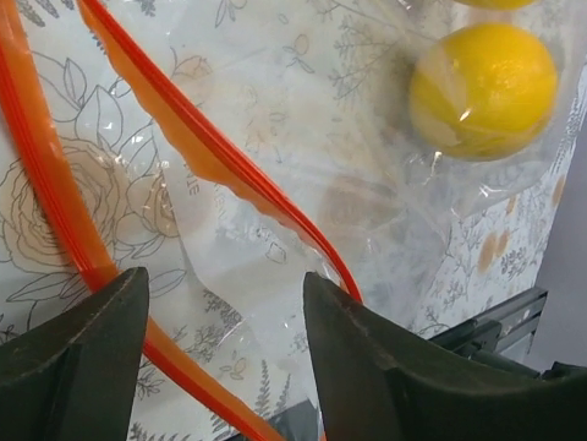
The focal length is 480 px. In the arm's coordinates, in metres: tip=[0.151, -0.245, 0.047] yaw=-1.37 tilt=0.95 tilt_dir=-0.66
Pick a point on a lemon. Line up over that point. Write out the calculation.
Lemon: at (484, 85)
Where the gripper would land: (164, 257)
Error right in the picture: about 0.143 m
Error up in the picture: about 0.057 m
Picture right, in the arm's axes = (cos(yaw), sin(yaw)) = (cos(-1.37), sin(-1.37)) = (0.199, -0.980)
Picture up, in the arm's axes = (-sin(yaw), cos(yaw)) = (0.980, 0.199)
Move = error right * picture right + error up * picture up = 0.143 * (0.199, -0.980) + 0.057 * (0.980, 0.199) = (0.084, -0.129) m
New position = tip + move = (0.151, -0.245) + (0.084, -0.129) = (0.235, -0.374) m
Distance to move = sqrt(0.084^2 + (-0.129)^2) = 0.154 m
Lined up before the move (within 0.02 m)? 0.154 >= 0.02, so no
